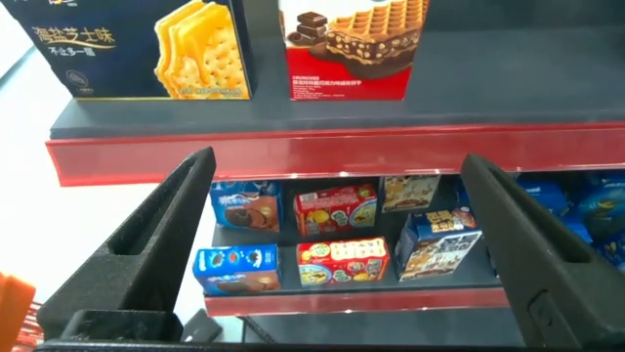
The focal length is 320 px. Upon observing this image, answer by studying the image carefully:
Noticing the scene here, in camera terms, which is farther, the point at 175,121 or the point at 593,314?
the point at 175,121

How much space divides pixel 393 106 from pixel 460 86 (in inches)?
2.71

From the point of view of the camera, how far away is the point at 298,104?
26.5 cm

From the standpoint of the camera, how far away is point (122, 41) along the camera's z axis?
233 millimetres

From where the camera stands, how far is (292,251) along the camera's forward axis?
1.982ft

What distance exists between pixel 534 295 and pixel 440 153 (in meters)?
0.197

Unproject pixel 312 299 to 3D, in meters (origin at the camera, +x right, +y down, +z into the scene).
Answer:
(-0.001, 0.212, 0.567)

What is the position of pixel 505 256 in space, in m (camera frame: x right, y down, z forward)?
(0.058, 0.023, 0.095)

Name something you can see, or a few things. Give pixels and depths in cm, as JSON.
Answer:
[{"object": "shelf", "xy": [508, 73], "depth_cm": 29.2}, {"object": "wafer box", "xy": [352, 49], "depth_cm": 23.0}, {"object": "cracker box", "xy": [146, 49], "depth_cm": 23.7}]

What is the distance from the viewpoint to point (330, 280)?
558mm

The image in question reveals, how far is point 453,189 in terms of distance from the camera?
2.134 feet

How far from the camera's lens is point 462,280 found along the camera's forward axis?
0.565 m

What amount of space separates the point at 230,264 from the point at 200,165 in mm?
448

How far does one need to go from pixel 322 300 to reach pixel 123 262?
53.6cm

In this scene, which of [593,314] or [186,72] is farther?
[186,72]

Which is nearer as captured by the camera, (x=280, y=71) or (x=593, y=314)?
(x=593, y=314)

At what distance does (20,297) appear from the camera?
1.083ft

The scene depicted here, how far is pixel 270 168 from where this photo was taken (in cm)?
26.6
